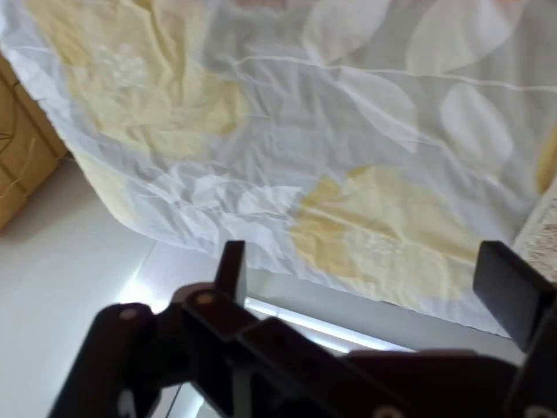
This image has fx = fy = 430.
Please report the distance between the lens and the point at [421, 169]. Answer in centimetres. It's roughly 73.1 centimetres from the lens.
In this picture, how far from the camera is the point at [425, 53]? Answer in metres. I'd say 0.569 metres.
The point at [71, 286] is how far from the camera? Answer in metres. The point at [71, 286] sits about 1.568 metres away.
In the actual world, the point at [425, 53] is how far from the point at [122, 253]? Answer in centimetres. 135.7 centimetres
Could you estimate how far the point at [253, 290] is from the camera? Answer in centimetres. It's about 151.7 centimetres away.
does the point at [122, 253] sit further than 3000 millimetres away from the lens No.
